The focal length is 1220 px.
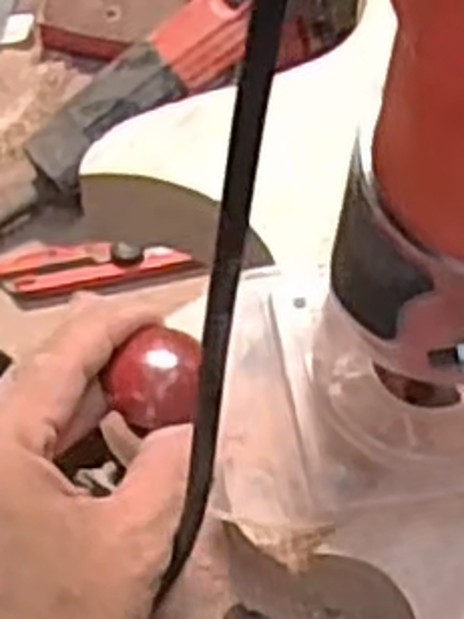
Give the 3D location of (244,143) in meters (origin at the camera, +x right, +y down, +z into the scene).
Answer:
(0.002, -0.031, 0.240)

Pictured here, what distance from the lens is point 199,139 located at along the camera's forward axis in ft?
1.457

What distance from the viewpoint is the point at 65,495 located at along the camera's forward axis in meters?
0.321

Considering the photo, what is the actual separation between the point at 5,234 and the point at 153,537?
1.568ft

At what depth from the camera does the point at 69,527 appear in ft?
1.040

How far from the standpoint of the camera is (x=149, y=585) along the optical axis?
0.328 metres

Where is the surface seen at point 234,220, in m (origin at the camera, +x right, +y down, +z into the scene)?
(0.000, -0.018, 0.254)

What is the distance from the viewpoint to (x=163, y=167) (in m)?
0.443

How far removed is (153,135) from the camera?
450 millimetres

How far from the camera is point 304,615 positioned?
40.2 cm

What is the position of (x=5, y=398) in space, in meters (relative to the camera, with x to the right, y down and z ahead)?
(-0.061, 0.024, 0.325)

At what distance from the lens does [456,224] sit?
279 mm

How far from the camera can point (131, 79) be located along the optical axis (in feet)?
2.528
